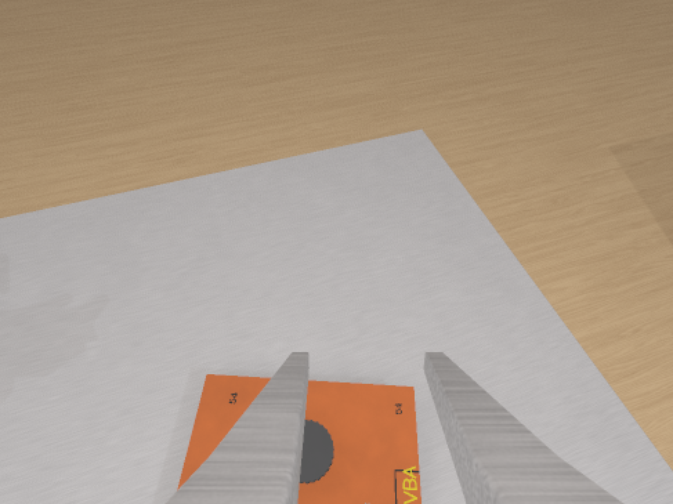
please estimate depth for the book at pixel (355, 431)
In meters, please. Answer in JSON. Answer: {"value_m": 0.376}
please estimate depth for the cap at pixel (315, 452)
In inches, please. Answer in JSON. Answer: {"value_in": 13.8}
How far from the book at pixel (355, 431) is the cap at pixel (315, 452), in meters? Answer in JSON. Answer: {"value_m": 0.047}
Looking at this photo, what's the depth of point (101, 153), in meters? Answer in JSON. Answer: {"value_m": 1.771}
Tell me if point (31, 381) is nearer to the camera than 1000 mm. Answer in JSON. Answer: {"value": true}
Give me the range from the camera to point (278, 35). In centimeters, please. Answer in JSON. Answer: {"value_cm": 246.1}
